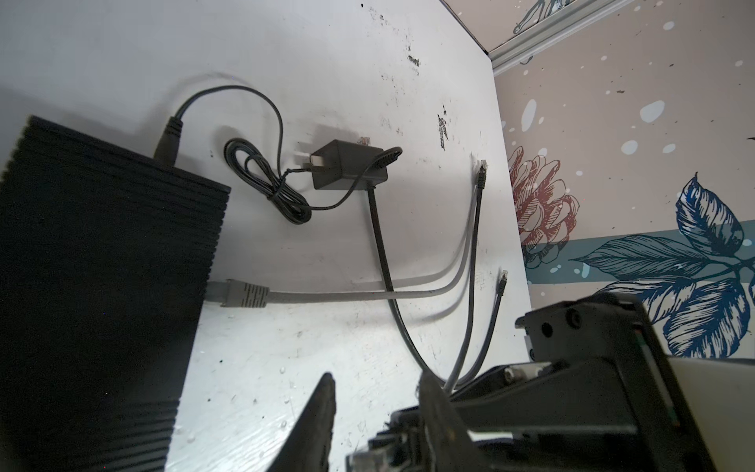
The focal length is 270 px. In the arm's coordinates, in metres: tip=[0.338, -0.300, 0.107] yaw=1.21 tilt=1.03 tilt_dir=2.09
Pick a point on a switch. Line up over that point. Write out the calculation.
Switch: at (102, 266)
Where the gripper would land: (256, 352)
Error right in the image ≈ -0.072 m
Error up in the image ≈ 0.038 m
Image right, in the arm's axes = (cos(yaw), sin(yaw)) = (cos(1.21), sin(1.21)) = (0.353, 0.936)
Image up, in the arm's axes = (-sin(yaw), cos(yaw)) = (-0.936, 0.353)
Move = error right × image right + error up × image up = -0.072 × (0.353, 0.936) + 0.038 × (-0.936, 0.353) = (-0.061, -0.054) m
Target = tip + move = (0.338, -0.300) + (-0.061, -0.054) = (0.277, -0.354) m
Distance to move = √((-0.061)² + (-0.054)²) = 0.081 m
Already lined up (within 0.02 m)? 0.081 ≥ 0.02, so no
